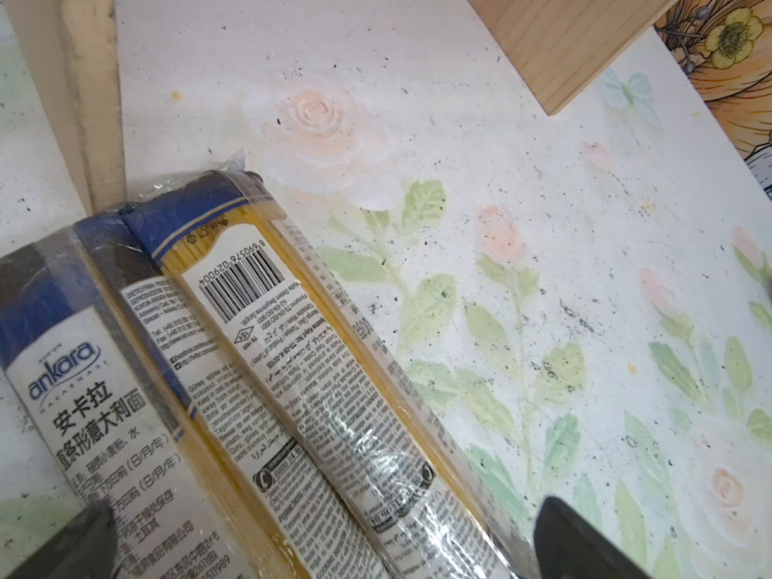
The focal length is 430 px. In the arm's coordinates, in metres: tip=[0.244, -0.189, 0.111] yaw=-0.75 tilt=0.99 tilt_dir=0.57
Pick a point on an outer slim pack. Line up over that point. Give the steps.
Outer slim pack: pixel (211, 225)
Going straight down, the gripper lands at: (260, 527)
Gap right in the image ≈ -0.030 m
Gap up in the image ≈ 0.104 m
Image right, in the arm's axes = (cos(yaw), sin(yaw)) = (cos(-0.75), sin(-0.75)) = (0.732, -0.682)
Image up, in the arm's axes = (-sin(yaw), cos(yaw)) = (0.682, 0.732)
Move = gap right · image right + gap up · image up = -0.030 · (0.732, -0.682) + 0.104 · (0.682, 0.732) = (0.049, 0.097) m
Goal = tip + move = (0.244, -0.189) + (0.049, 0.097) = (0.293, -0.092) m
Distance to move = √(0.049² + 0.097²) = 0.109 m
Lined up already (within 0.02 m)? 0.109 ≥ 0.02, so no
